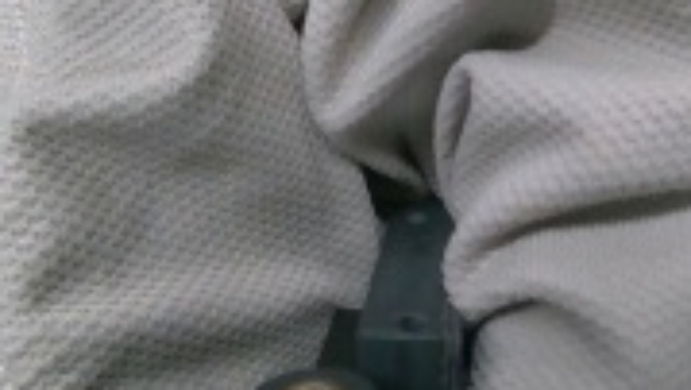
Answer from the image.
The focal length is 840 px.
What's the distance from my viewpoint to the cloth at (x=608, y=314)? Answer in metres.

0.071 m from the camera.

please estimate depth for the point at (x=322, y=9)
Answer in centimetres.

The depth is 8.6 cm.

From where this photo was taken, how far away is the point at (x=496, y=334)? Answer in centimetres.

It's about 7.7 cm away.

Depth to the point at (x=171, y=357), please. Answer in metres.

It's about 0.085 m away.

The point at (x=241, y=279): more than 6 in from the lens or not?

No.

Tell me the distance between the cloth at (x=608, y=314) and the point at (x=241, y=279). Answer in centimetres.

The distance is about 3.8 cm.

